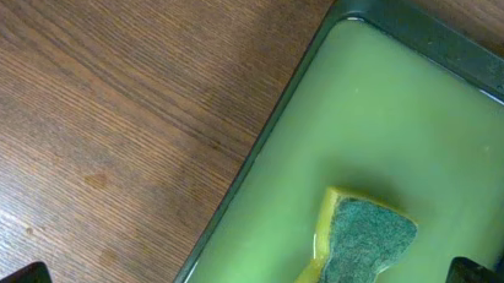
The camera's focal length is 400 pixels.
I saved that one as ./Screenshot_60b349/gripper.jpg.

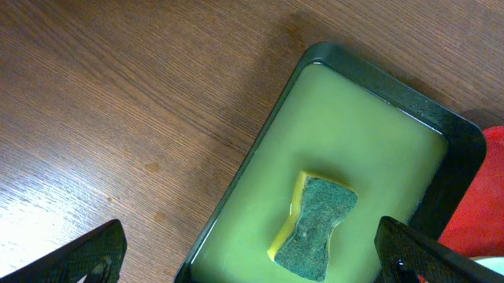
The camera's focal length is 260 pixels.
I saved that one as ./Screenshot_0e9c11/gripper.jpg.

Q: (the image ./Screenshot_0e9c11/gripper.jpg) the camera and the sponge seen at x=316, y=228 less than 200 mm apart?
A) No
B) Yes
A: A)
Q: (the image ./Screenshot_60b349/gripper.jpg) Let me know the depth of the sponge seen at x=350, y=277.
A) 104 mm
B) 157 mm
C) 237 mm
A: C)
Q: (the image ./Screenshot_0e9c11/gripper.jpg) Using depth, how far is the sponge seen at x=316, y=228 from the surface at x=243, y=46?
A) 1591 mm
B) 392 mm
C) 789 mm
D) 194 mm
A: D)
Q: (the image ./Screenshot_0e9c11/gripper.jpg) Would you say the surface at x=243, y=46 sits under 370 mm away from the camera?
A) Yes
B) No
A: A)
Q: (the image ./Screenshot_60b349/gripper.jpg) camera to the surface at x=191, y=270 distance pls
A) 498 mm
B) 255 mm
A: B)
